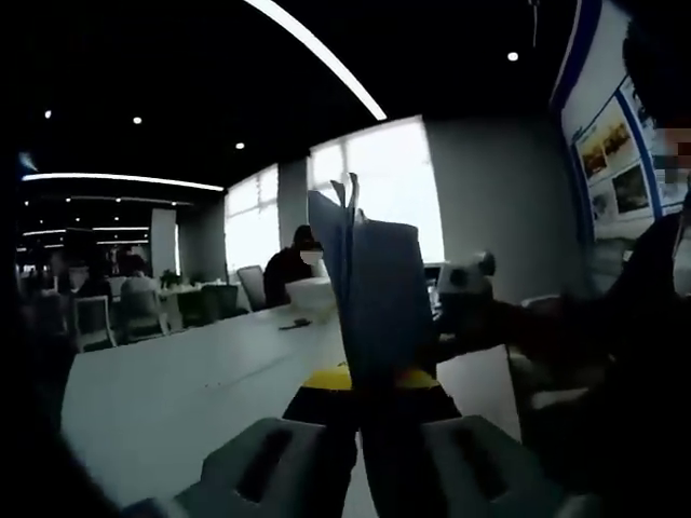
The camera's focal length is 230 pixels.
<question>How far does the surface at [216, 273] sit from the surface at [515, 274]? Answer in feet. Return JSON.</question>
<answer>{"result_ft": 17.6}</answer>
<question>does the surface at [532, 162] exceed 4 feet in distance from the camera
Return JSON.</question>
<answer>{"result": true}</answer>
<question>Say which is more distant from the camera: the surface at [248, 354] or the surface at [219, 192]. Return JSON.</question>
<answer>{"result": "surface at [219, 192]"}</answer>
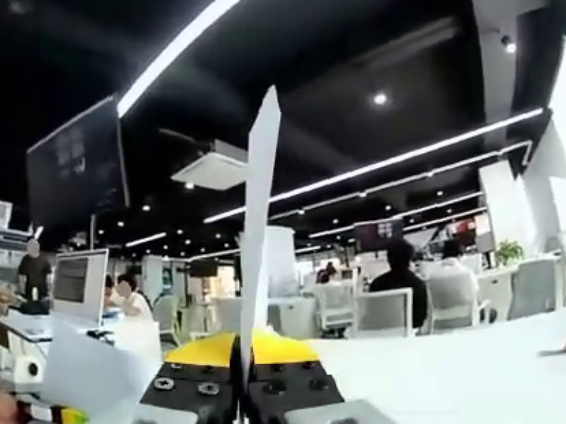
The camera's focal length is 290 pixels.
<question>How far does the surface at [439, 140] sit from the surface at [131, 312]? Answer in feet. Return JSON.</question>
<answer>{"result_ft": 14.4}</answer>
<question>does the surface at [393, 408] exceed 3 feet in distance from the camera
Return JSON.</question>
<answer>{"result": false}</answer>
<question>Say which is more distant from the camera: the surface at [151, 32] or the surface at [342, 175]. Return JSON.</question>
<answer>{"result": "surface at [342, 175]"}</answer>
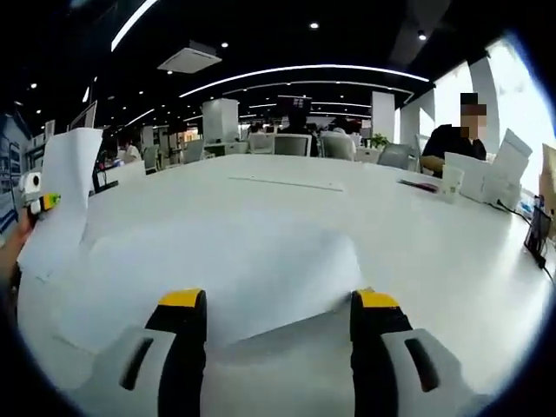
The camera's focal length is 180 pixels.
<question>How far does the surface at [375, 250] sit from the surface at [315, 320]? Answer in feet. Return JSON.</question>
<answer>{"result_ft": 0.4}</answer>
<question>does the surface at [375, 250] exceed 1 foot in distance from the camera
Return JSON.</question>
<answer>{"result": false}</answer>
<question>Say which is more distant from the camera: the surface at [161, 292] or the surface at [200, 247]. Return JSON.</question>
<answer>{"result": "surface at [200, 247]"}</answer>
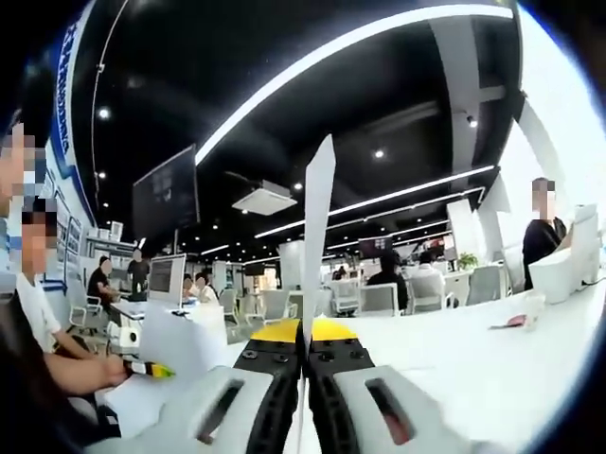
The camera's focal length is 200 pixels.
<question>How far does the surface at [289, 93] sit from the surface at [223, 267]? Answer in feet. Return JSON.</question>
<answer>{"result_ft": 17.8}</answer>
<question>does the surface at [239, 200] exceed 7 feet in distance from the camera
Return JSON.</question>
<answer>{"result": true}</answer>
<question>Say which is more distant from the camera: the surface at [339, 116] or the surface at [416, 76]. Return JSON.</question>
<answer>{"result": "surface at [339, 116]"}</answer>
